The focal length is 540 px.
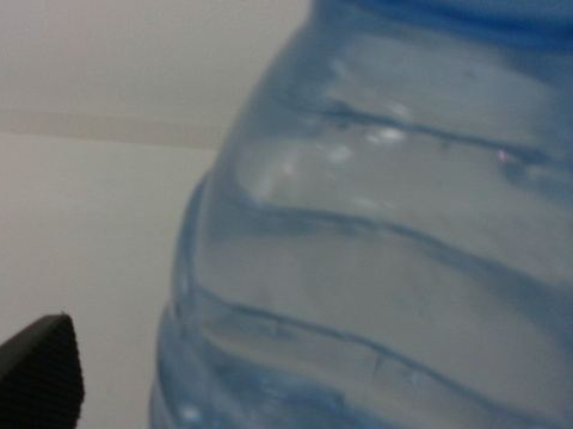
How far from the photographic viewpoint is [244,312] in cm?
21.6

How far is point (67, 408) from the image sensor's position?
0.11 metres

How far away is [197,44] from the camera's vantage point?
31.6 centimetres

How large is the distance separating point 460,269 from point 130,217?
0.15 m

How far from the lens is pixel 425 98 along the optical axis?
347 millimetres

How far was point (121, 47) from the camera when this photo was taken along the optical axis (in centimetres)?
31.5

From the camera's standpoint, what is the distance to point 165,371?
17.7 cm

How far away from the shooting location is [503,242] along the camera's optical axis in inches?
11.23

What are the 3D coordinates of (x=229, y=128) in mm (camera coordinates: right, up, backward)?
(-36, 55, -341)

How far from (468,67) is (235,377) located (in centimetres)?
25.2

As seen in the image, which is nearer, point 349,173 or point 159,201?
point 159,201

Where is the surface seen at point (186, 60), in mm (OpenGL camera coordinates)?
(-60, 93, -322)

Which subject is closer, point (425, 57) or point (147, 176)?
point (147, 176)

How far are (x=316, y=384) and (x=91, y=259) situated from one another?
0.10 metres

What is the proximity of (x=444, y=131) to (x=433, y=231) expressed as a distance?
93mm

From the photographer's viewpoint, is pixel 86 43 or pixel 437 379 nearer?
pixel 437 379

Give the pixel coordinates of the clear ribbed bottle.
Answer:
(402, 238)

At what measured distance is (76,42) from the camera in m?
0.31
